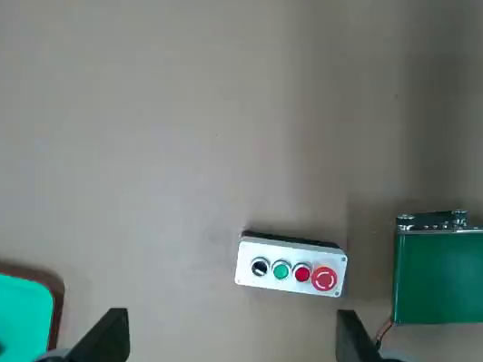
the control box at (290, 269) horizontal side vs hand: right
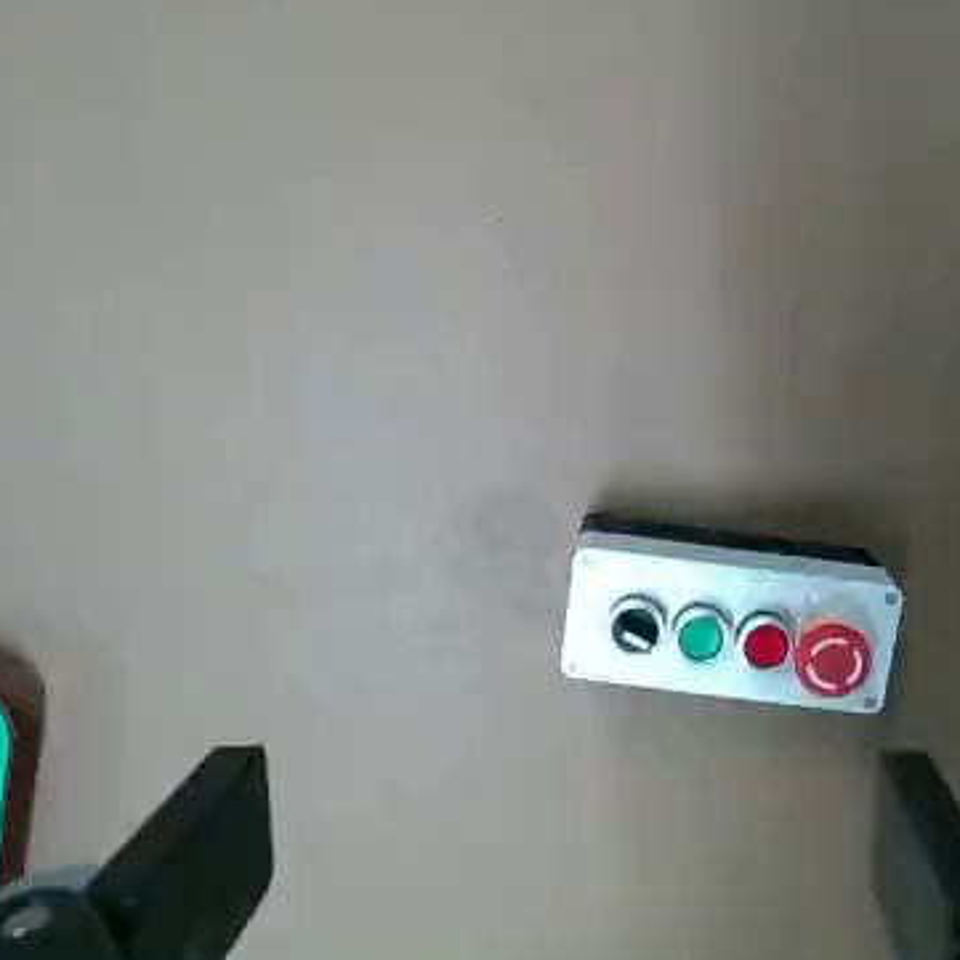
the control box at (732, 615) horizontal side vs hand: right
